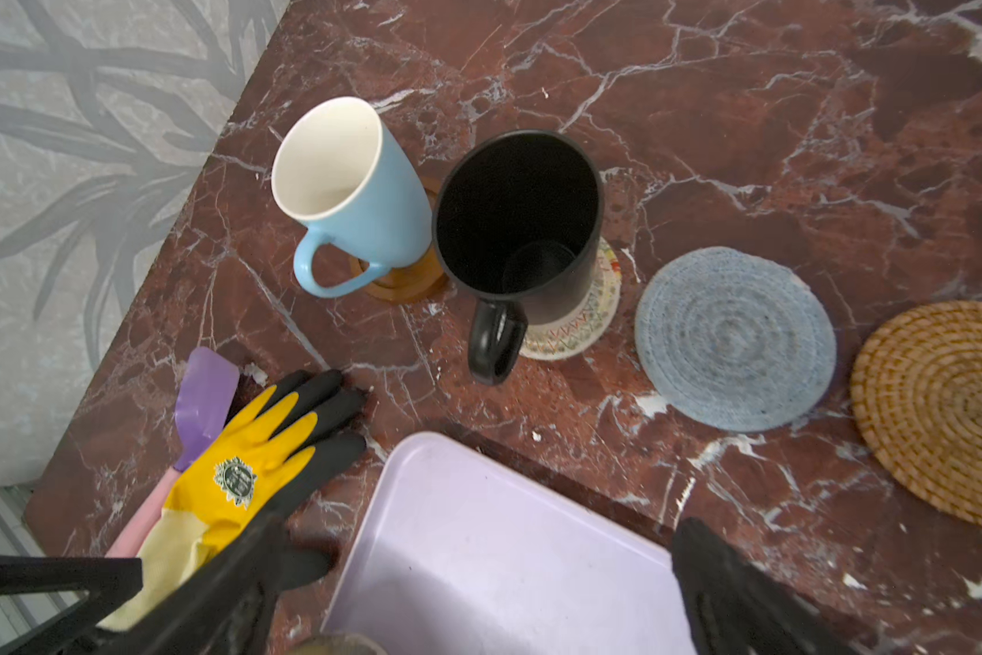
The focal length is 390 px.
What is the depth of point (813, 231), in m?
0.248
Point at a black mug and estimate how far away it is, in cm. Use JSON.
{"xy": [520, 227], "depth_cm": 27.2}
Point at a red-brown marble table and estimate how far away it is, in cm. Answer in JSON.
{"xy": [773, 82], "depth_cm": 28.1}
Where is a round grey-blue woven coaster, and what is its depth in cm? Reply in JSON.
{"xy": [736, 339], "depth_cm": 24.0}
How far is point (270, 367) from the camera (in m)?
0.360
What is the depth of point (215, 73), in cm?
52.3
